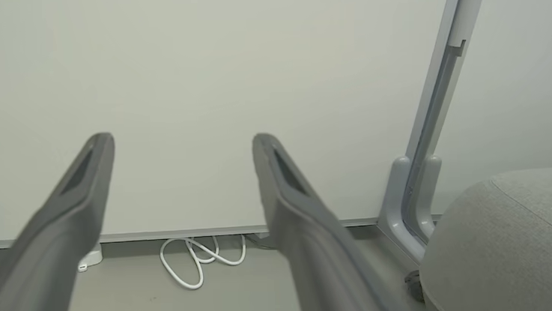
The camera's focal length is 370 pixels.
Q1. Given 1700 mm, is the point at (311, 95) nearer the camera than that? (yes/no)
A1. yes

Q2. depth from camera for the point at (252, 255)
No need to be exact.
A2. 891 mm

Q3. What's the length of the vector from the point at (311, 95) to the point at (475, 243)? No need to be exact.
A3. 355 mm

Q4. Tell me how far into the scene the point at (478, 83) sits, measured from the camera. No need to be exact.
A4. 872 mm

Q5. Which is closer to the camera if you compare the point at (110, 70) and the point at (336, 127)?
A5. the point at (110, 70)

Q6. The point at (478, 83) is how far from the point at (336, 127)? No need to be exact.
A6. 325 mm

Q7. what depth is the point at (428, 230) at
No need to be exact.
A7. 961 mm

Q8. How far away from the viewer does the point at (475, 243) sit? No need to be exact.
A8. 614 mm

